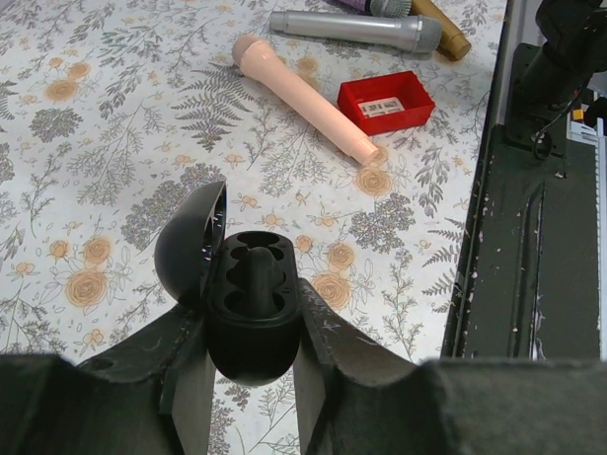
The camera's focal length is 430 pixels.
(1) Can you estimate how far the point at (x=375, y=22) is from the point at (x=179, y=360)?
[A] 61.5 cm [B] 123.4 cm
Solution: [A] 61.5 cm
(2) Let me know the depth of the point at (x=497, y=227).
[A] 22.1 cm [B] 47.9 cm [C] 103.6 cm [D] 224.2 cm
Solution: [B] 47.9 cm
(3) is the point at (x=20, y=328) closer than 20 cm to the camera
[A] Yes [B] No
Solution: [B] No
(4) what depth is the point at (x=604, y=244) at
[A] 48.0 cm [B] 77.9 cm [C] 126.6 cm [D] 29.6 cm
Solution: [A] 48.0 cm
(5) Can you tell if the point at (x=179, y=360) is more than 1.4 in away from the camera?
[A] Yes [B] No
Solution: [A] Yes
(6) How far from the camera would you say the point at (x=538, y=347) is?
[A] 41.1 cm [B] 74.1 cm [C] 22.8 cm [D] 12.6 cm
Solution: [A] 41.1 cm
